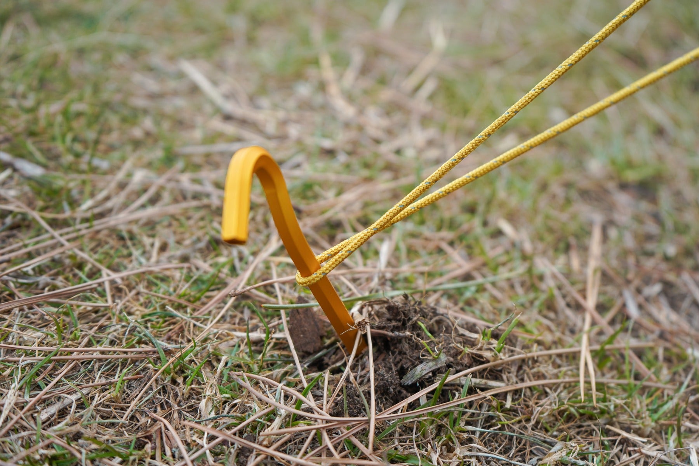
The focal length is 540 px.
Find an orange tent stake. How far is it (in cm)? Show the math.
Location: (284, 227)
Edge pixels: (232, 159), (360, 350)
Span in the image = √((360 - 232)² + (350 - 159)²) = 230 px
True span ≈ 6.8 cm
Depth = focal length · true span / span in the image = 540 · 6.8 / 230 = 16.0 cm
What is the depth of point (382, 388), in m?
0.182
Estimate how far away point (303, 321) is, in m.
0.195
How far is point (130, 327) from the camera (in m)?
0.195
